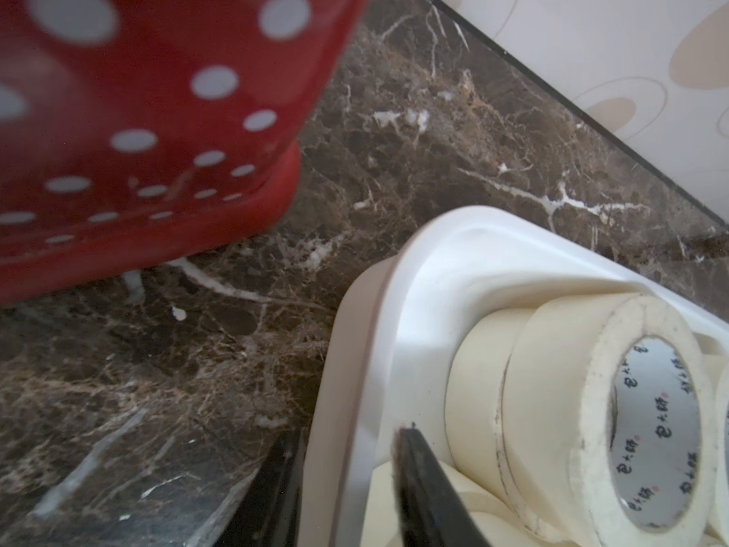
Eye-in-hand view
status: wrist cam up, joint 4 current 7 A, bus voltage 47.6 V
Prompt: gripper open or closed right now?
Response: Looks open, slight gap between the tips

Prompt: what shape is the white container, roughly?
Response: It's an open-topped bin with rounded corners and a rolled rim.

Prompt: Is the spot at <99, 131> located at the right of the gripper, in this picture? Write 1 for yes and 0 for no.
Response: 0

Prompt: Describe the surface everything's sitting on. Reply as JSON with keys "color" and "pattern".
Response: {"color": "dark brown", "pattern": "marbled with white veins"}

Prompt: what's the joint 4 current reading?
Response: Joint 4 current is 7 A.

